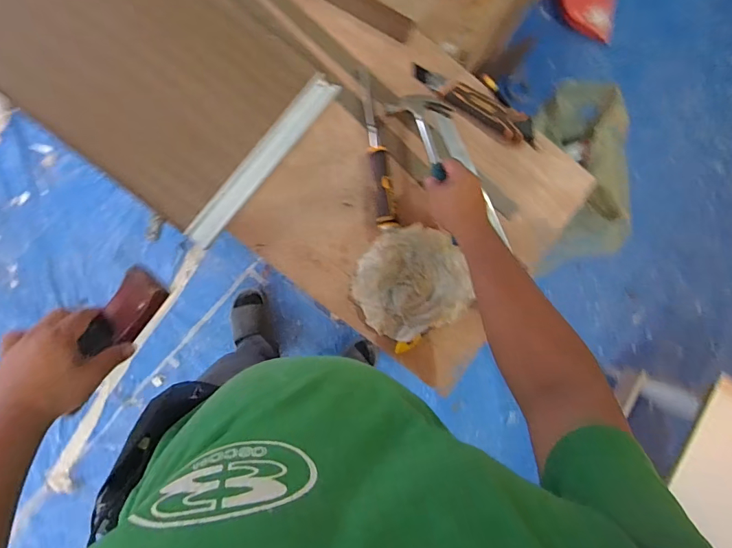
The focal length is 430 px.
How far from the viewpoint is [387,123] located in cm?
67.6

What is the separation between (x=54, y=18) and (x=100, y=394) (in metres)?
1.056

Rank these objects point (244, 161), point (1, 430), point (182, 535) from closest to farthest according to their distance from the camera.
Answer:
point (182, 535) → point (1, 430) → point (244, 161)

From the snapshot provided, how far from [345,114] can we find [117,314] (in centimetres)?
42.6

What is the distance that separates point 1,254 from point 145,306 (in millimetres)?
1141

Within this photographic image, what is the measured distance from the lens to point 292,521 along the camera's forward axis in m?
0.220

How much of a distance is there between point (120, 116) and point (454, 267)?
0.527 metres

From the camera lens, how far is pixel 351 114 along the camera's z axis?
2.203 feet

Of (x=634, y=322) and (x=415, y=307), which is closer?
(x=415, y=307)

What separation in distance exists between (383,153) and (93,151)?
1.325 feet

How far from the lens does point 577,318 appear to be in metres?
1.453

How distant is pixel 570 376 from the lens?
0.398 metres

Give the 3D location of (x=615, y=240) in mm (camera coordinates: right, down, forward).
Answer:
(544, -74, 906)

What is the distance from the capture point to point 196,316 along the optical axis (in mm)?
1360

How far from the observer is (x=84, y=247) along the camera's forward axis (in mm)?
1332

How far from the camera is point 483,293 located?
49.5 centimetres

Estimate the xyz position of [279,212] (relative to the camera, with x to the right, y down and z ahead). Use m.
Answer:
(-0.131, -0.095, 0.662)

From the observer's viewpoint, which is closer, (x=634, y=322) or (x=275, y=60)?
(x=275, y=60)

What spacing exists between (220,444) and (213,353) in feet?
3.667

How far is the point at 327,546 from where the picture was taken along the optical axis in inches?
8.22

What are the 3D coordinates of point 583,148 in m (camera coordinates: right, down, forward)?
(0.482, -0.279, 0.920)

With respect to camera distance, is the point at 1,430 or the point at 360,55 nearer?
the point at 1,430

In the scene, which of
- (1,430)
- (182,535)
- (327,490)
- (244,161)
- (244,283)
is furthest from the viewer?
(244,283)
